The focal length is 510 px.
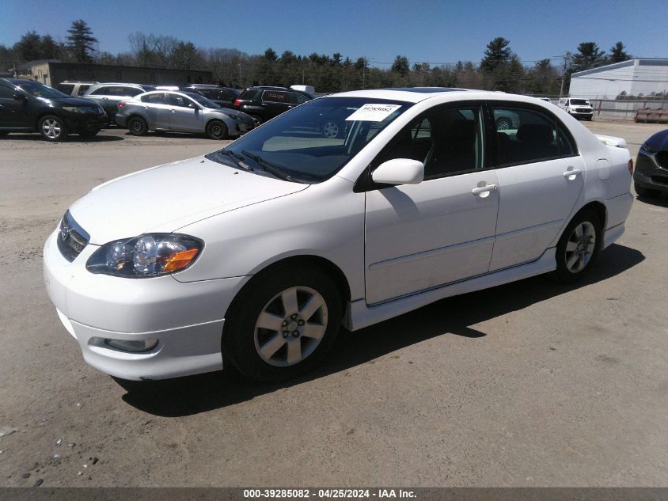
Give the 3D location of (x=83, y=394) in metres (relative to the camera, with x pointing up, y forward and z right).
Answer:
(-0.83, 2.91, -1.44)

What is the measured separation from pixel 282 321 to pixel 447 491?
4.03 ft

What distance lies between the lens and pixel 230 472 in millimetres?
2369

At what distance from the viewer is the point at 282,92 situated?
20326mm

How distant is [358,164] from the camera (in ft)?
10.3

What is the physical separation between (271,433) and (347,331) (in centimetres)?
130

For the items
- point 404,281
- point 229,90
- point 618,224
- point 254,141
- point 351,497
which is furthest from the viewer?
point 229,90

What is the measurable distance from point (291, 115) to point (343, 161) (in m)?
1.22

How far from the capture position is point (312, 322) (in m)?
3.07

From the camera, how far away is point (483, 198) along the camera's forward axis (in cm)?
365

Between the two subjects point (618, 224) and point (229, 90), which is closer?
point (618, 224)

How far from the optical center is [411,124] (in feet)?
11.1

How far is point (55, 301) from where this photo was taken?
281cm

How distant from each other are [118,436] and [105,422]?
155 mm

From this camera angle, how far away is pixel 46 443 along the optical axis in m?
2.51

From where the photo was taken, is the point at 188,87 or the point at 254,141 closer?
the point at 254,141

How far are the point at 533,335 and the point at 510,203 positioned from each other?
100 centimetres

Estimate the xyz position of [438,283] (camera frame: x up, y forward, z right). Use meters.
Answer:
(-0.24, 3.63, 0.75)

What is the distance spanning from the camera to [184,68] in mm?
78420

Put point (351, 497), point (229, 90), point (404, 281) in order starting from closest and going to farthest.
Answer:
point (351, 497), point (404, 281), point (229, 90)

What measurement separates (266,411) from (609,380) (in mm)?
2145

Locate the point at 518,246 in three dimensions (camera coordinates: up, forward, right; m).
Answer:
(0.03, 4.03, 1.46)
